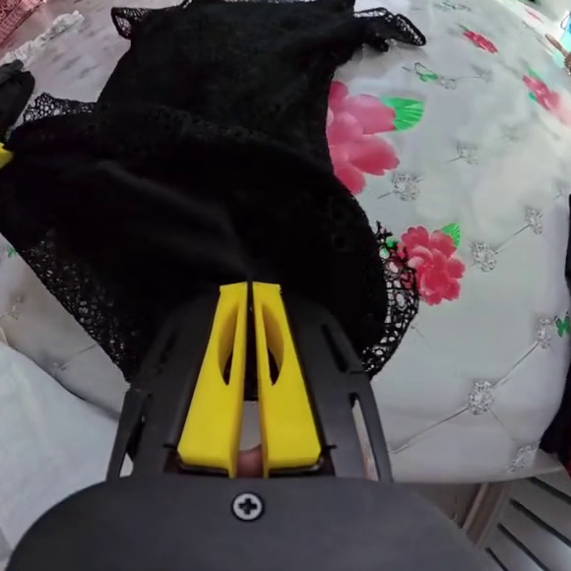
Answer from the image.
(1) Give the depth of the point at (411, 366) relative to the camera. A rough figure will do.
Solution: 0.27 meters.
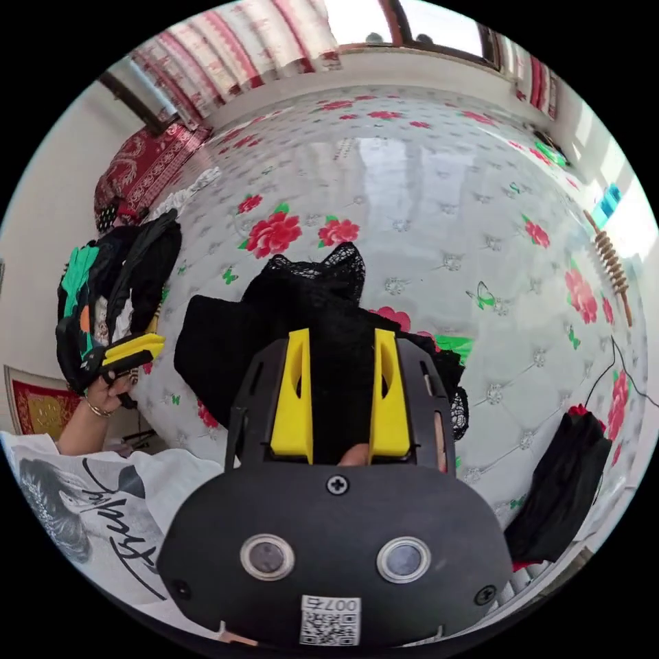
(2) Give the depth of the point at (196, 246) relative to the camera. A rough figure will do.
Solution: 0.52 meters.
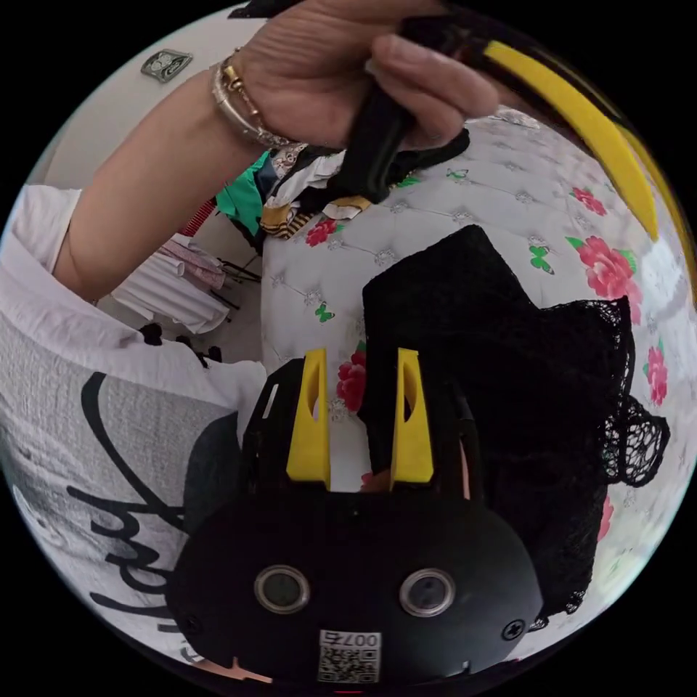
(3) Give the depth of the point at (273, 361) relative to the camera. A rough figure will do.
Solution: 0.41 meters.
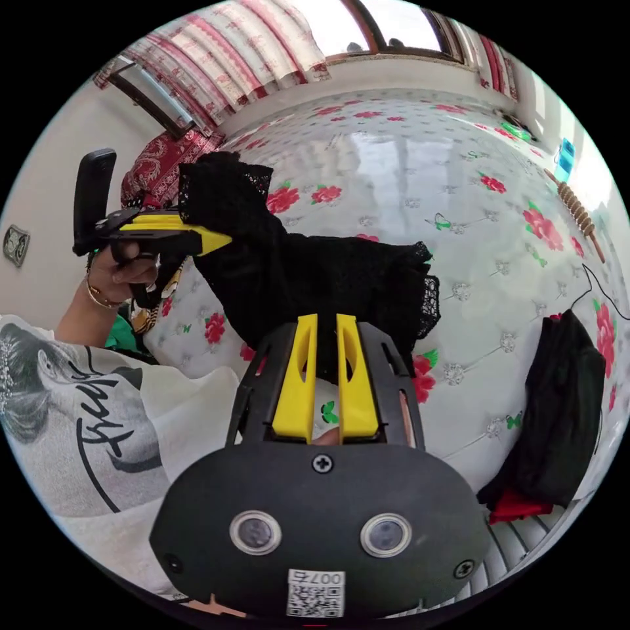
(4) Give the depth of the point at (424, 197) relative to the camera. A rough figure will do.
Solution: 0.35 meters.
